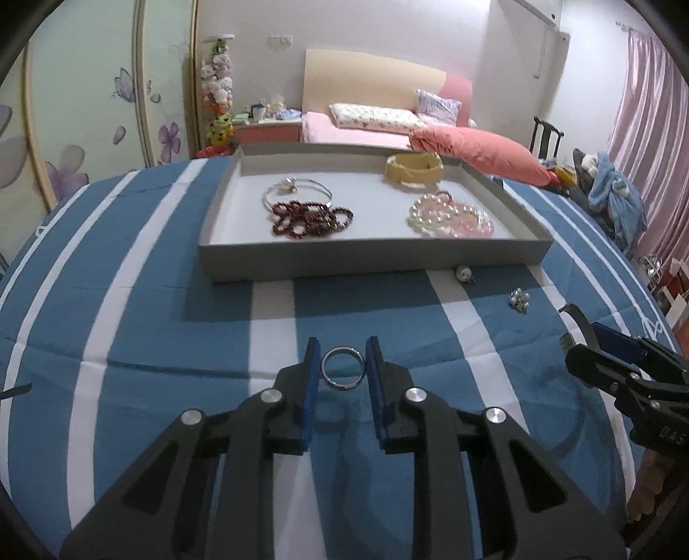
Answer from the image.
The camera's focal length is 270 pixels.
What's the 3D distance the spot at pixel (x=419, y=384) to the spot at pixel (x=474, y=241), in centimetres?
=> Approximately 11.7 cm
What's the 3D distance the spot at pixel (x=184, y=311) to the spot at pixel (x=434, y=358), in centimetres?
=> Approximately 16.4 cm
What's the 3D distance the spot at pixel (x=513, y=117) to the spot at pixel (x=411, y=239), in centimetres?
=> Approximately 304.2 cm
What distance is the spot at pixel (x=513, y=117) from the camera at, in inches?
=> Approximately 77.6 in
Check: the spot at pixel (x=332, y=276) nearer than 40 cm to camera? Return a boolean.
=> True
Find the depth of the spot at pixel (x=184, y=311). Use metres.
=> Approximately 0.153 m
